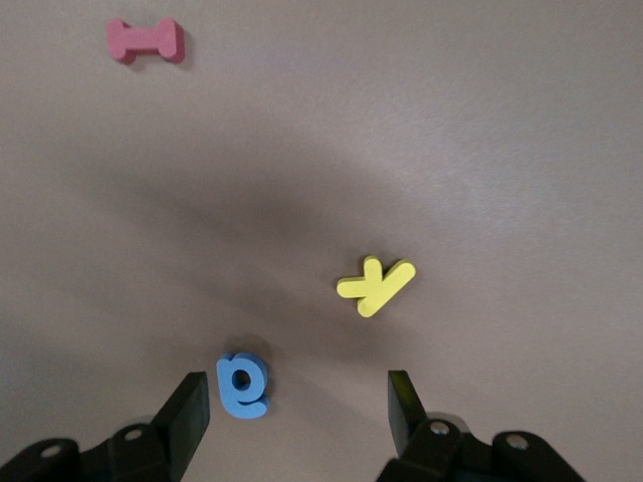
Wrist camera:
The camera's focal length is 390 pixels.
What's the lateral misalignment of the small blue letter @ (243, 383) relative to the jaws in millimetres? left 30 mm
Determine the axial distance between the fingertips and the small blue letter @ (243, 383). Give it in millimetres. approximately 33 mm
